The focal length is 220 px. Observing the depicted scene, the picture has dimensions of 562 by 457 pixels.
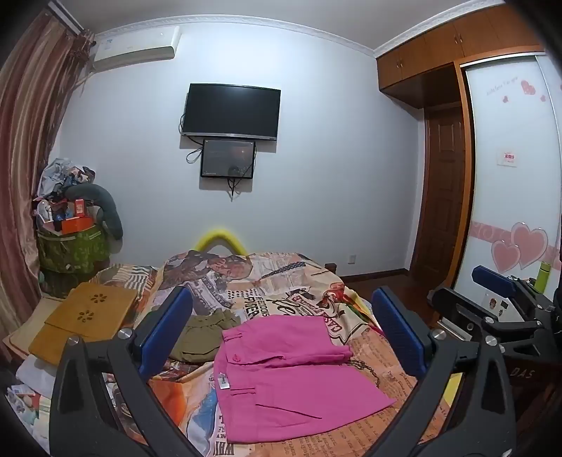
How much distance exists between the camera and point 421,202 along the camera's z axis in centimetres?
212.2

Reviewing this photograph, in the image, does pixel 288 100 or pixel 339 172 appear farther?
pixel 339 172

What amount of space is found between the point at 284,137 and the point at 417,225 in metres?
1.807

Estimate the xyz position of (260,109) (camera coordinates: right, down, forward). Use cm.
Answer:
(-16.5, -90.8, 149.8)

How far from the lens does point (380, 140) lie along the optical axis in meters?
1.908

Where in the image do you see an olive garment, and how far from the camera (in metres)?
(204,334), 0.546 metres

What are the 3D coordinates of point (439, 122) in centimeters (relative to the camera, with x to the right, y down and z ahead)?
(176.0, -116.3, 172.5)

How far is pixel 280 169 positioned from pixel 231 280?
3.618 ft

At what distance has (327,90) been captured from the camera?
65.40 inches

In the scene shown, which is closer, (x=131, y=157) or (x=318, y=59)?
(x=131, y=157)

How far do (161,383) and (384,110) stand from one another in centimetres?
256.9

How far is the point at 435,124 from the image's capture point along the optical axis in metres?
1.789

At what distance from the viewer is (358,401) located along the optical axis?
29.1 cm

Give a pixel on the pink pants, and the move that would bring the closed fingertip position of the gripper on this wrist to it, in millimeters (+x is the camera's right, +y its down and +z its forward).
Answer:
[281, 373], offset (-1, 278, 255)

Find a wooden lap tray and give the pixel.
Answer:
(84, 316)

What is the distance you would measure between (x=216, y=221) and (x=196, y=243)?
24.2 centimetres

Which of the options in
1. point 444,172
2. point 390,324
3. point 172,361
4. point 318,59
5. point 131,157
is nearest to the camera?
point 390,324

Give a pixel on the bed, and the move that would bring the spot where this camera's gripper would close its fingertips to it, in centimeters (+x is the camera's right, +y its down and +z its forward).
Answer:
(379, 355), offset (26.9, 31.9, 34.1)

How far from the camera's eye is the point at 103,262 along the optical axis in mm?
1325

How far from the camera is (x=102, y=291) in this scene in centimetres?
66.3

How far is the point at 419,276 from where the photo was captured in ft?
6.878
